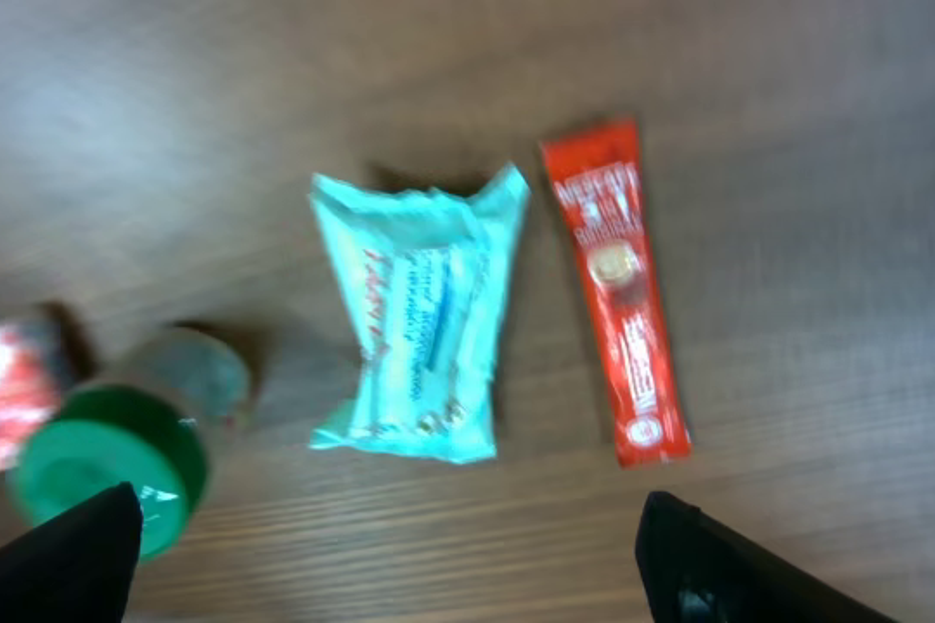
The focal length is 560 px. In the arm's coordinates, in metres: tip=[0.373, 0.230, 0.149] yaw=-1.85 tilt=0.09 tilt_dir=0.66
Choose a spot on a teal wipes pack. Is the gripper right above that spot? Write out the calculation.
Teal wipes pack: at (421, 244)
Spot straight below the gripper: (414, 287)
Offset right in the image ≈ 0.001 m
Offset up in the image ≈ 0.014 m
Image right, in the arm's axes = (cos(yaw), sin(yaw)) = (cos(-1.85), sin(-1.85)) = (-0.276, -0.961)
Image up, in the arm's axes = (-sin(yaw), cos(yaw)) = (0.961, -0.276)
Move = offset right × image right + offset up × image up = 0.001 × (-0.276, -0.961) + 0.014 × (0.961, -0.276) = (0.013, -0.005) m
Goal = tip + move = (0.373, 0.230) + (0.013, -0.005) = (0.386, 0.225) m
Length of the move = √(0.013² + (-0.005)²) = 0.014 m
Lined up (within 0.02 m)? 0.014 < 0.02, so yes
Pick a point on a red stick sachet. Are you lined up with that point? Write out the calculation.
Red stick sachet: at (591, 158)
Spot straight below the gripper: (414, 287)
Offset right in the image ≈ 0.065 m
Offset up in the image ≈ 0.043 m
Image right, in the arm's axes = (cos(yaw), sin(yaw)) = (cos(-1.85), sin(-1.85)) = (-0.276, -0.961)
Image up, in the arm's axes = (-sin(yaw), cos(yaw)) = (0.961, -0.276)
Move = offset right × image right + offset up × image up = 0.065 × (-0.276, -0.961) + 0.043 × (0.961, -0.276) = (0.023, -0.074) m
Goal = tip + move = (0.373, 0.230) + (0.023, -0.074) = (0.396, 0.156) m
Length of the move = √(0.023² + (-0.074)²) = 0.077 m
Lined up (within 0.02 m)? 0.077 ≥ 0.02, so no
